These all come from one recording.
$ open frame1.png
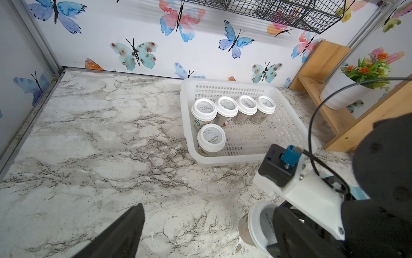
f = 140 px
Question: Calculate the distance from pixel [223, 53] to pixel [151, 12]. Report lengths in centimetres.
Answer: ~27.8 cm.

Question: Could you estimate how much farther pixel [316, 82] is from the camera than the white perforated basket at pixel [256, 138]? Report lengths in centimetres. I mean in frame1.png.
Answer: ~21.4 cm.

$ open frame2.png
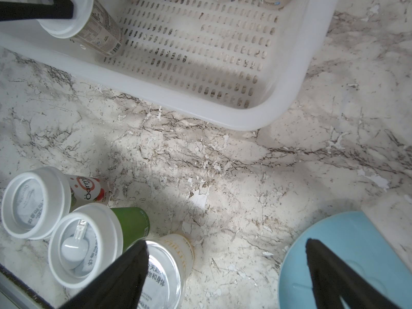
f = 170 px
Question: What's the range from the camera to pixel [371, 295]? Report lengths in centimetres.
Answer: ~5.7 cm.

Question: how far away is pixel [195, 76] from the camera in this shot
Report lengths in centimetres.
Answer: ~24.2 cm.

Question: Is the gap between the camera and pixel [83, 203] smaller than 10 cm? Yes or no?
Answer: No.

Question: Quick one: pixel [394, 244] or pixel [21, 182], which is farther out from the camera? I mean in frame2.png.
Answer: Pixel [21, 182].

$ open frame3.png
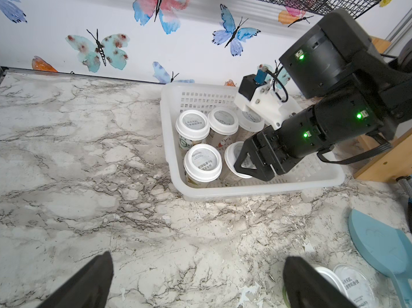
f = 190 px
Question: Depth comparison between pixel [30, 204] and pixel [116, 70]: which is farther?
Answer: Pixel [116, 70].

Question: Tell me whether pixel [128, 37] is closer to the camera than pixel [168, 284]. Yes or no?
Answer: No.

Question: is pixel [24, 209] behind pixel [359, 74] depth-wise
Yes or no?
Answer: Yes.

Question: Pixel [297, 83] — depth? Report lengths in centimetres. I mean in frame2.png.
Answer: ~10.7 cm.

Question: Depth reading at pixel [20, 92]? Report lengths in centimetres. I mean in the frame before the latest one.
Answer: ~34.8 cm.

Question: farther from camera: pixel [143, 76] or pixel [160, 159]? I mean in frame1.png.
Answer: Pixel [143, 76].

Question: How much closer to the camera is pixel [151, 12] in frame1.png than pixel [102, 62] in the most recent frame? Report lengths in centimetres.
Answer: 9.1 cm.

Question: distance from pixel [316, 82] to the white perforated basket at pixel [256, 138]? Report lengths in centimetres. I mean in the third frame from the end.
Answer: ~49.1 cm.

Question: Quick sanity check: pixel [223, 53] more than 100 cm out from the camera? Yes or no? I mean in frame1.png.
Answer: No.

